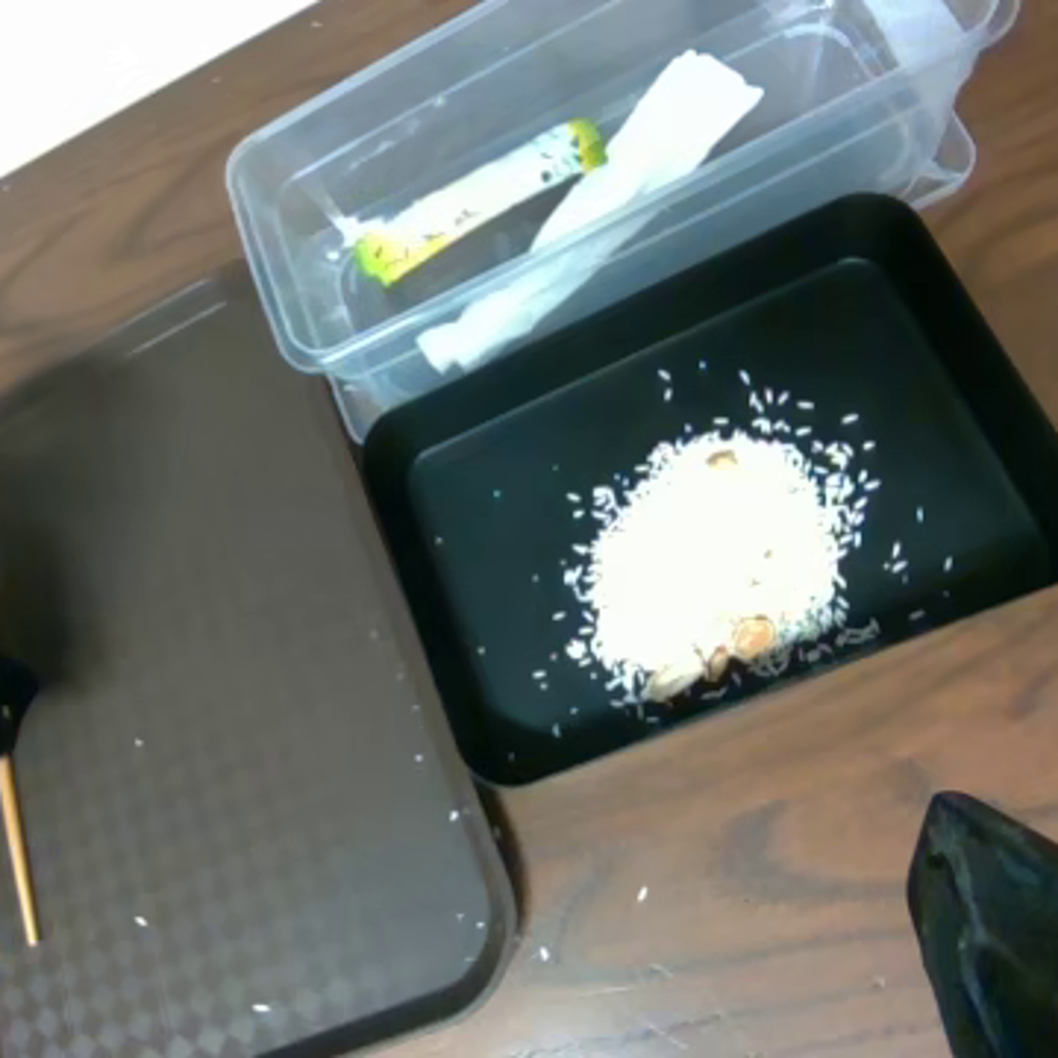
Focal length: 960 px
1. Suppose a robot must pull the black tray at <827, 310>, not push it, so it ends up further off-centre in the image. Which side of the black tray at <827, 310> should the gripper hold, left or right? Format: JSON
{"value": "right"}
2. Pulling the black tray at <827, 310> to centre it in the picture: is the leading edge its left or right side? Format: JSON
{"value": "left"}
